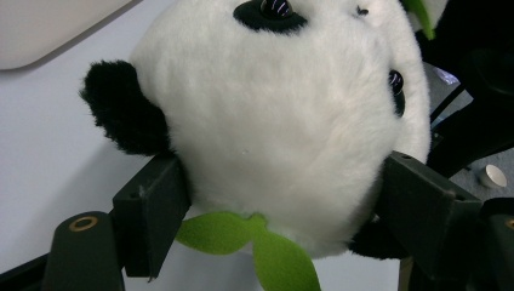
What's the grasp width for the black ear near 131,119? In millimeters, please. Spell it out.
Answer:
Fifteen millimetres
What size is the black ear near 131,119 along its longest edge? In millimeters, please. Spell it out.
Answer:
Thirty-one millimetres
